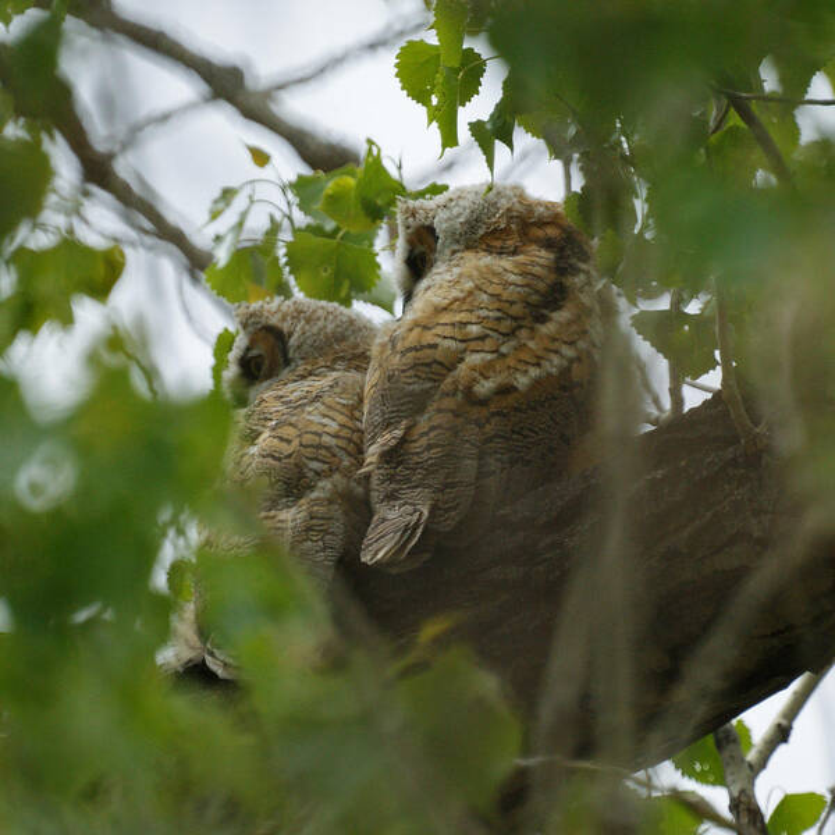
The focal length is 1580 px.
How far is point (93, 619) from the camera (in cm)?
86.1
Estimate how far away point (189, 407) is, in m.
0.857
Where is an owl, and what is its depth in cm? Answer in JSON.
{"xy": [478, 366], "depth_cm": 152.7}
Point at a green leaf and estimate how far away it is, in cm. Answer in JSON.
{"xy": [462, 725], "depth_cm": 98.8}
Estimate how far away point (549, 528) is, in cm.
151.2
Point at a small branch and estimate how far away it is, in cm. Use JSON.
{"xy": [731, 380], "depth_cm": 136.3}
